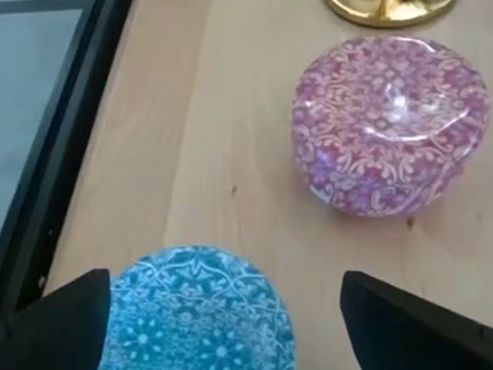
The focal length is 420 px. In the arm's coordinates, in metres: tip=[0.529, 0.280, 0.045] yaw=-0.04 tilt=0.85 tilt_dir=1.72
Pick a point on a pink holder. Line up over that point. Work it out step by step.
Pink holder: pixel (391, 122)
Spot straight below the gripper: (235, 299)
Gap right in the image ≈ 0.052 m
Gap up in the image ≈ 0.056 m
Image right, in the arm's axes = (cos(yaw), sin(yaw)) = (cos(-0.04), sin(-0.04)) = (0.999, -0.040)
Image up, in the arm's axes = (-sin(yaw), cos(yaw)) = (0.040, 0.999)
Move = gap right * image right + gap up * image up = 0.052 * (0.999, -0.040) + 0.056 * (0.040, 0.999) = (0.054, 0.054) m
Target = tip + move = (0.529, 0.280) + (0.054, 0.054) = (0.583, 0.334) m
Distance to move = sqrt(0.054^2 + 0.054^2) = 0.076 m
Lined up already (within 0.02 m)? 0.076 >= 0.02, so no
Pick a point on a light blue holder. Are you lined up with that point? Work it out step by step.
Light blue holder: pixel (192, 346)
Spot straight below the gripper: (235, 299)
Gap right in the image ≈ -0.013 m
Gap up in the image ≈ -0.013 m
Image right, in the arm's axes = (cos(yaw), sin(yaw)) = (cos(-0.04), sin(-0.04)) = (0.999, -0.040)
Image up, in the arm's axes = (-sin(yaw), cos(yaw)) = (0.040, 0.999)
Move = gap right * image right + gap up * image up = -0.013 * (0.999, -0.040) + (-0.013) * (0.040, 0.999) = (-0.014, -0.012) m
Target = tip + move = (0.529, 0.280) + (-0.014, -0.012) = (0.515, 0.268) m
Distance to move = sqrt((-0.014)^2 + (-0.012)^2) = 0.018 m
Lined up (within 0.02 m)? 0.018 < 0.02, so yes
